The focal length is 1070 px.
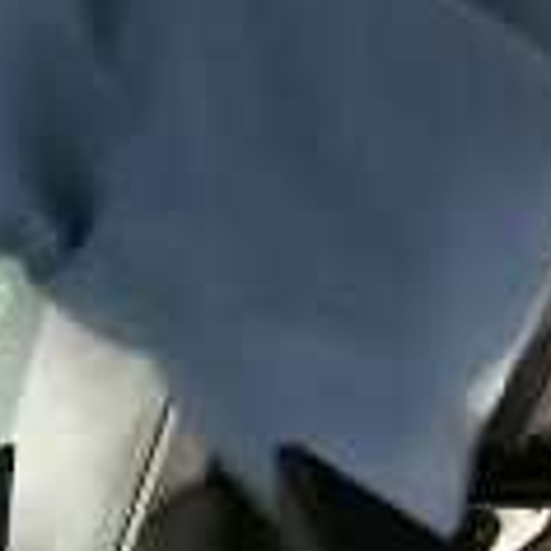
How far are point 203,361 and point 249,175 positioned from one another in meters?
0.070

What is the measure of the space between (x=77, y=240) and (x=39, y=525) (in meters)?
0.139

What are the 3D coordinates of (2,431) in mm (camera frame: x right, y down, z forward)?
(-114, 66, 441)

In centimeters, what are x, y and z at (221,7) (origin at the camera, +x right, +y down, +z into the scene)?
(-1.9, -9.3, 36.9)

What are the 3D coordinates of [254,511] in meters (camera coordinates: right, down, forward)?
(-0.009, 0.096, 0.439)

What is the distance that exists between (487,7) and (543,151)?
0.054 meters

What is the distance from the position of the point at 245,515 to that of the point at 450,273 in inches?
5.40

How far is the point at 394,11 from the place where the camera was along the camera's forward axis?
364 mm

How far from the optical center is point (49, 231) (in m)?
0.399

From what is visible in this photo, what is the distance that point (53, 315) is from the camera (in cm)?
42.5

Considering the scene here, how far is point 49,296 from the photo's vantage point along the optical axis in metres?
0.406

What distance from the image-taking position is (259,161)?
376 millimetres

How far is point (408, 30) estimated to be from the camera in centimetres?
36.4

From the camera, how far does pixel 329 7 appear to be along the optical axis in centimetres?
36.4

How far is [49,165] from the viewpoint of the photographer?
1.297ft

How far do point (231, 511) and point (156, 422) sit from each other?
0.155 ft

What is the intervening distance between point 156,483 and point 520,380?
156 millimetres

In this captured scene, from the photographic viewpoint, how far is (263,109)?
0.373 meters
